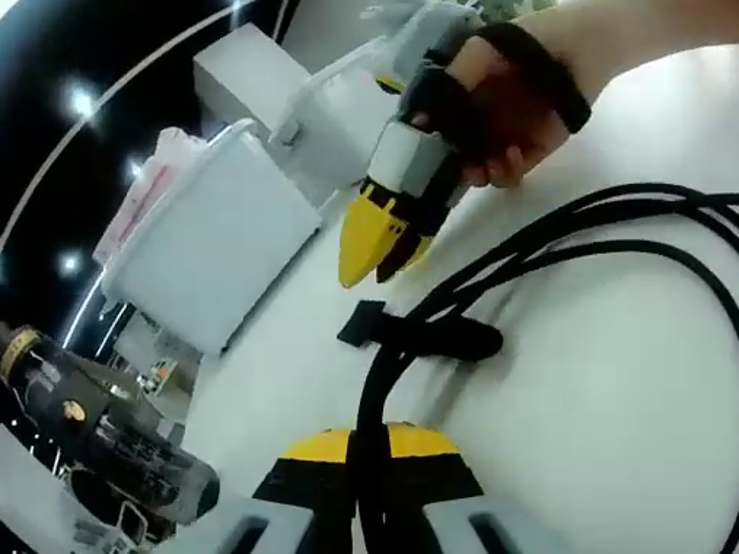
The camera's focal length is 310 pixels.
**Where along the depth axis is the spot at pixel (207, 212), counting from the camera, in centimetres? Answer in JSON.**
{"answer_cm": 49.0}

**Of the two, the spot at pixel (315, 137) and the spot at pixel (429, 53), which one is farther back? Answer in JSON.**
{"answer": "spot at pixel (315, 137)"}

**What distance separates the spot at pixel (588, 320) from the spot at pixel (386, 85), in centimetres? Answer in JSON.**
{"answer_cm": 18.2}

**Is the spot at pixel (152, 454) nearer to the point the photo was taken from than the spot at pixel (263, 406)? Answer in JSON.**
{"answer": true}

**What's the distance from my viewpoint to the spot at pixel (588, 320), in centimetres? Answer in JSON.**
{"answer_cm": 9.1}

